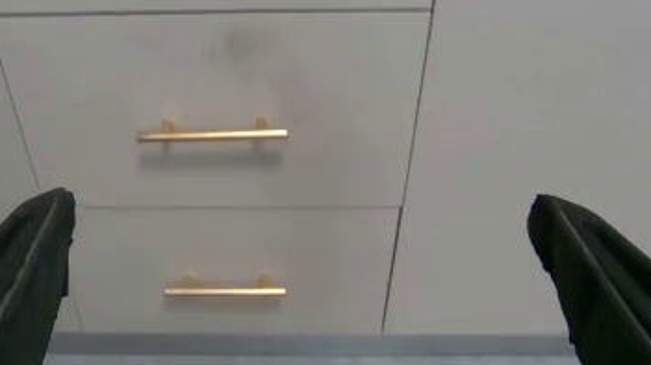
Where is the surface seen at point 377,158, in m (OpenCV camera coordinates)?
(0.053, -0.025, 0.667)

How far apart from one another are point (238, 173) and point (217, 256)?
0.438ft

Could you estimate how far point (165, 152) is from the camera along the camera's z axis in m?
0.64

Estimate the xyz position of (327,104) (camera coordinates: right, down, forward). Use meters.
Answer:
(-0.001, -0.078, 0.621)

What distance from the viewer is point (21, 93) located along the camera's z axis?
1.915 ft

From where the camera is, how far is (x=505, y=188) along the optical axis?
70.6 cm

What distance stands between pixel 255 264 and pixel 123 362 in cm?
30.4

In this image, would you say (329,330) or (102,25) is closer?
(102,25)

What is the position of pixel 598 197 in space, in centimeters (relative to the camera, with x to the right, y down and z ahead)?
(30.8, 1.9, 72.4)

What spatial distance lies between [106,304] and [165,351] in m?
0.15

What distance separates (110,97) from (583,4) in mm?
453

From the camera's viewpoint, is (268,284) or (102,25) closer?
(102,25)

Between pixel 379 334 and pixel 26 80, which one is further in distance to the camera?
pixel 379 334

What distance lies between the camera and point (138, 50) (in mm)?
567

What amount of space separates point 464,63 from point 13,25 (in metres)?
0.43

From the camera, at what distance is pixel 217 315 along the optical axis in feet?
2.67

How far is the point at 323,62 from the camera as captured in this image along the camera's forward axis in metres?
0.59

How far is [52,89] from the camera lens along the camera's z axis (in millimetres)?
583

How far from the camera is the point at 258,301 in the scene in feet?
2.60

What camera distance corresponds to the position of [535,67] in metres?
0.62

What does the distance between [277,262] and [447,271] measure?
219mm
